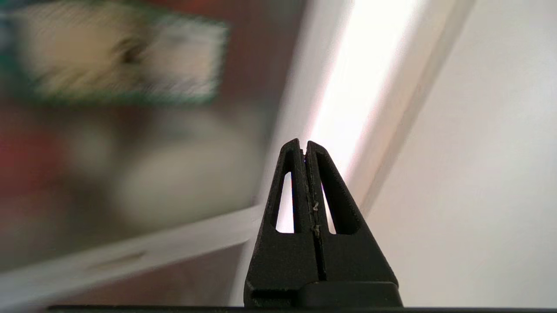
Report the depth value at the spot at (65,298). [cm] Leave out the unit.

44

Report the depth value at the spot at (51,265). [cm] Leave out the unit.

41

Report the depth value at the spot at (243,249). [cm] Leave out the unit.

65

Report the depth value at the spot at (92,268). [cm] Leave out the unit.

45

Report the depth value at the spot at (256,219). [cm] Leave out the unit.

62

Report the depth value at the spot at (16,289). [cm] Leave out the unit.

40

